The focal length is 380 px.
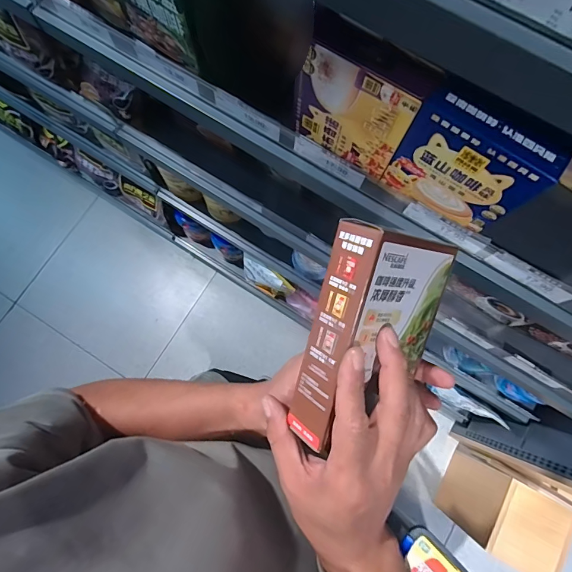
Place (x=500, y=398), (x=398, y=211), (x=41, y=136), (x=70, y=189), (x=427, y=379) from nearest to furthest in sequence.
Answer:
(x=427, y=379) → (x=398, y=211) → (x=500, y=398) → (x=41, y=136) → (x=70, y=189)

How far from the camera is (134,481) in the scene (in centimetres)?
25.2

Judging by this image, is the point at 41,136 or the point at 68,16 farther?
the point at 41,136

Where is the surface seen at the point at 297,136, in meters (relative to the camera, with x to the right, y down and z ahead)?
(0.014, -0.190, 0.483)

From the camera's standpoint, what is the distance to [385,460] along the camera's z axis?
25.5cm

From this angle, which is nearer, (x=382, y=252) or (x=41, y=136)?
(x=382, y=252)

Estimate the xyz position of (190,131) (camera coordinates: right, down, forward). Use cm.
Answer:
(-19.3, -31.5, 77.1)

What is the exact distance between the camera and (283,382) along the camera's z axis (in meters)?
0.32

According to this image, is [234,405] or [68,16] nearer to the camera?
[234,405]

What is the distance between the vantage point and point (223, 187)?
82.6 centimetres

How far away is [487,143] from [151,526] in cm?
38.5

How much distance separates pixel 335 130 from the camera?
1.443 feet

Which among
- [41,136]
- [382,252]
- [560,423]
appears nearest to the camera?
[382,252]

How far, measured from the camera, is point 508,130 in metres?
0.33

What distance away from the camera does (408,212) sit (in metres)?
0.48

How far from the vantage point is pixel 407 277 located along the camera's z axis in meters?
0.26

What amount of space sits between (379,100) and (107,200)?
1.43 meters

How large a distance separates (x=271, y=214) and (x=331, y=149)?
357 millimetres

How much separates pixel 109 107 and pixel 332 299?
2.453ft

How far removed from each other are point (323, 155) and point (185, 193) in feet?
2.20

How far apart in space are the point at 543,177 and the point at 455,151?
7.6 cm

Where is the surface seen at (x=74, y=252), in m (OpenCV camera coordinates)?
(-0.847, -0.138, 1.519)

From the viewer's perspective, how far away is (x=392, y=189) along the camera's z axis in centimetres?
48.3
